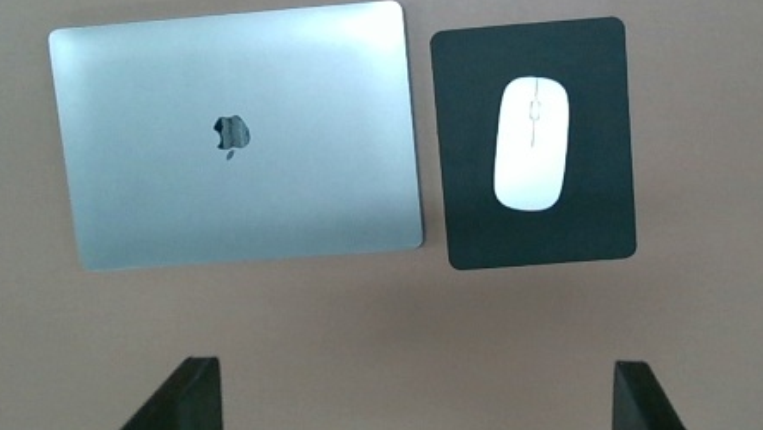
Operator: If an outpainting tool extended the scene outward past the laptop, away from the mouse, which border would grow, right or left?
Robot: left
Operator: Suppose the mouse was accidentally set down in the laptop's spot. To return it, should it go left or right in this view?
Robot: right
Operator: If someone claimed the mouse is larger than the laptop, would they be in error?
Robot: yes
